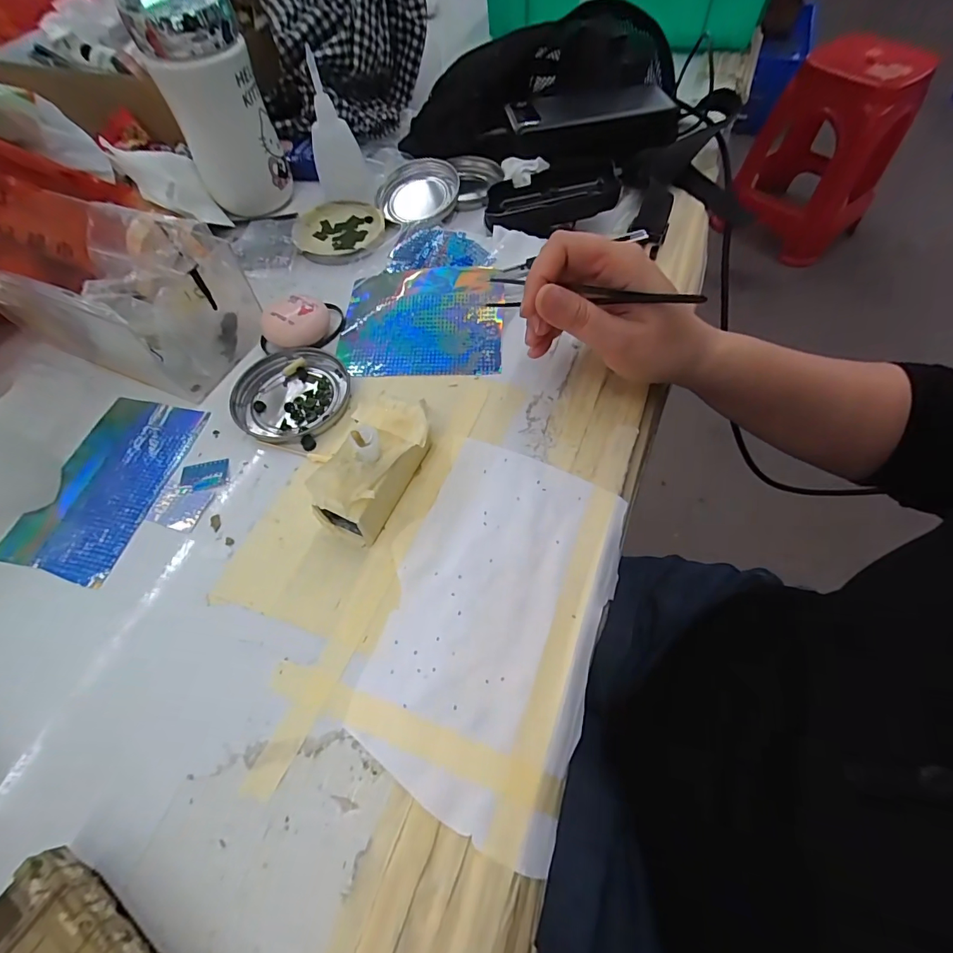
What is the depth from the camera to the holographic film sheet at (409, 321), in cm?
34.2
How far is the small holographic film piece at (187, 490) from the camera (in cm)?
27.7
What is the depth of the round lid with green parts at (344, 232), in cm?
40.0
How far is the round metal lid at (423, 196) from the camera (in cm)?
40.6
